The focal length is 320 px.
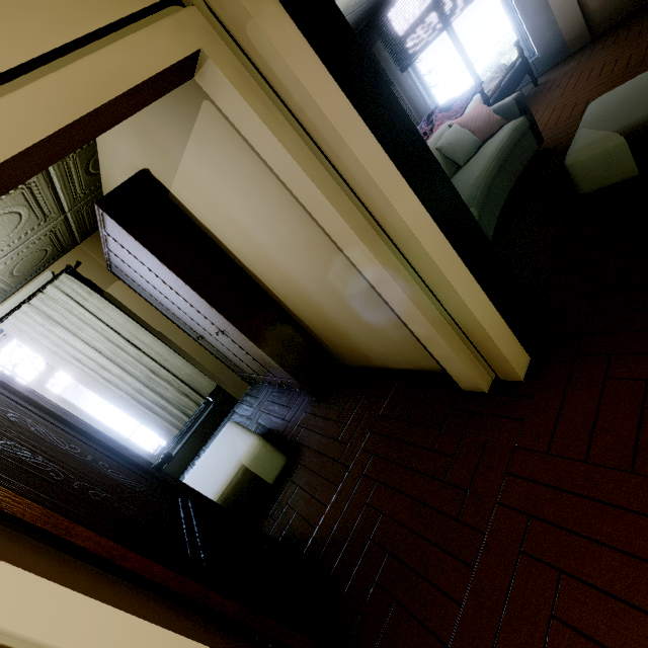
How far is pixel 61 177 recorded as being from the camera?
8.27ft

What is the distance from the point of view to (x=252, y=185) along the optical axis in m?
1.86

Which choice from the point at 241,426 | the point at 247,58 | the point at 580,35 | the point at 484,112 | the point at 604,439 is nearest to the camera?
the point at 247,58

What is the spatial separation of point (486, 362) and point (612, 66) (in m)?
4.57

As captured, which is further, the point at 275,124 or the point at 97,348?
the point at 97,348

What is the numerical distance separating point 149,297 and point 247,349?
1.67 metres

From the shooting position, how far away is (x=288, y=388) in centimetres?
349

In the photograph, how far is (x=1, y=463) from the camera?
994mm

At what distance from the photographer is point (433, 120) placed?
5.77 m

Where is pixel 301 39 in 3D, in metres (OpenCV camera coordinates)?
(-0.08, -1.04, 1.19)

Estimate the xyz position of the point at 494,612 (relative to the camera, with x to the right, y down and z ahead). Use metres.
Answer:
(0.64, 1.07, 1.21)

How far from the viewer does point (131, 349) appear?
399cm

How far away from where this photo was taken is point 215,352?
4.40 metres

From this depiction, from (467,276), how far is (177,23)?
5.05 feet

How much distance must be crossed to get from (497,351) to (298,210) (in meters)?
1.32

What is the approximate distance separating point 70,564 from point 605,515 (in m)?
1.79

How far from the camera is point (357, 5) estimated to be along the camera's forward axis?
16.9 ft

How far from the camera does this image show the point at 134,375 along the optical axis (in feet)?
13.1

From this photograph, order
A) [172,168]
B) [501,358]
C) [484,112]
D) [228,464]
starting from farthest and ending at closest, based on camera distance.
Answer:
[484,112] → [228,464] → [172,168] → [501,358]

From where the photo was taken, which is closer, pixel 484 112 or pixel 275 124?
pixel 275 124

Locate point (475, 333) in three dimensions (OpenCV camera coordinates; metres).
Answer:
(0.80, 0.05, 1.71)

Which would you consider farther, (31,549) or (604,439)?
(604,439)

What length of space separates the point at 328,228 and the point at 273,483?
7.22 feet
